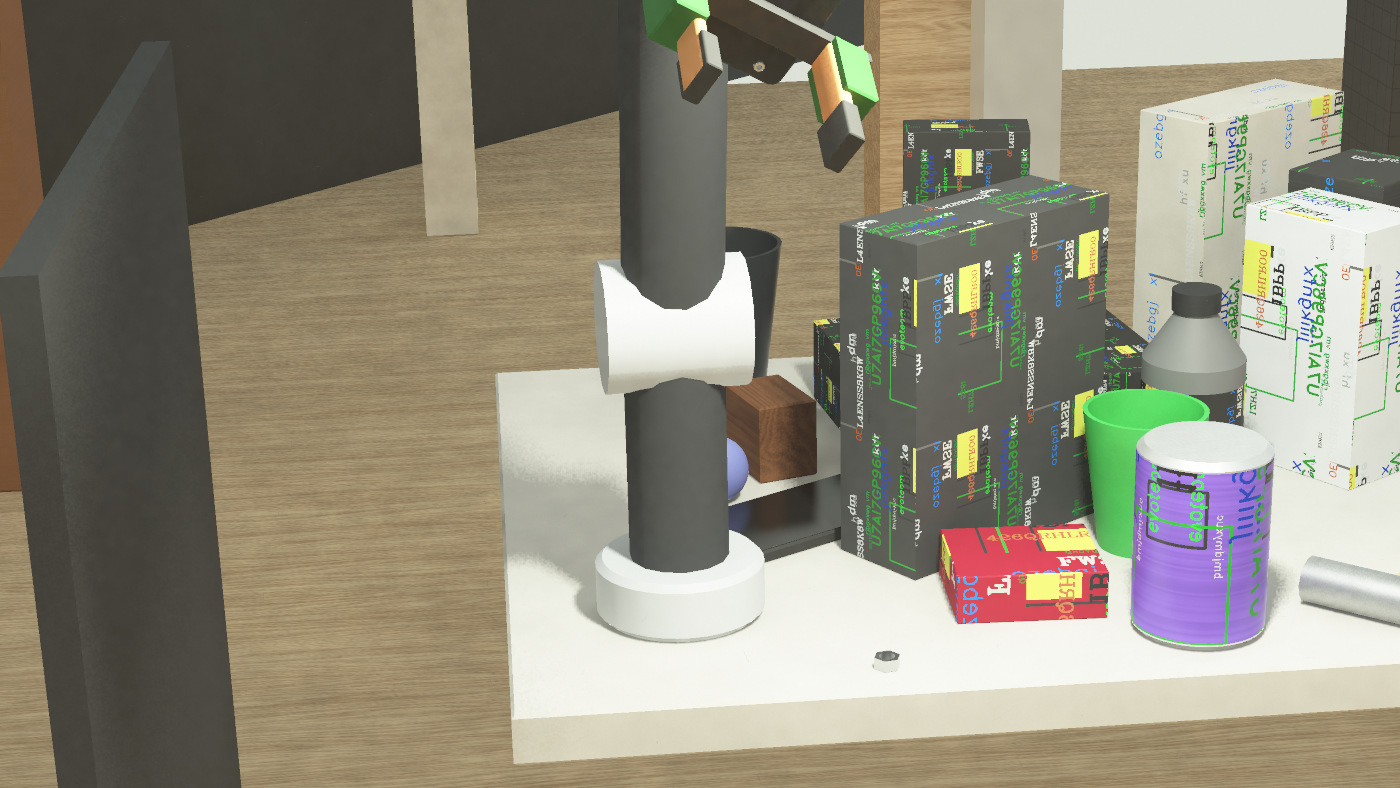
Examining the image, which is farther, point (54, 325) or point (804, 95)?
point (804, 95)

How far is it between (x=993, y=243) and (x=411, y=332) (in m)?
2.90

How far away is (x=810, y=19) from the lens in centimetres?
105.4

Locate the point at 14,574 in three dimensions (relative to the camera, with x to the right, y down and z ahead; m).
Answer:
(-0.911, 0.240, 3.295)

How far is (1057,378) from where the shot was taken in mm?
1495

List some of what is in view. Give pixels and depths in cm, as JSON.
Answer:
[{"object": "can", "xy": [1201, 534], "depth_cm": 133.2}]

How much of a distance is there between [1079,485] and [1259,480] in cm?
21.4

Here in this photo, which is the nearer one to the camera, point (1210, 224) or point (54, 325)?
point (54, 325)

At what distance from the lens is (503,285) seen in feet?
14.80

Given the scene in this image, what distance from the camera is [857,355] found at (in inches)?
57.09

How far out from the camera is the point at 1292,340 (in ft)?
5.20

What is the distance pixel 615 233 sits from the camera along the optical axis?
15.840 ft

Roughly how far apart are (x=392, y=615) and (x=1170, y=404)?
1793 millimetres

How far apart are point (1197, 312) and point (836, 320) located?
31.9 cm

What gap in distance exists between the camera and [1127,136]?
5488 millimetres

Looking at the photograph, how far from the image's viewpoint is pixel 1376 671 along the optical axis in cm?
134.2

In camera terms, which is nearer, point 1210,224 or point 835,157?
point 835,157

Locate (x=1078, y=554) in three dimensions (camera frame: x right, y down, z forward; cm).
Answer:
(21.6, 9.2, 141.5)
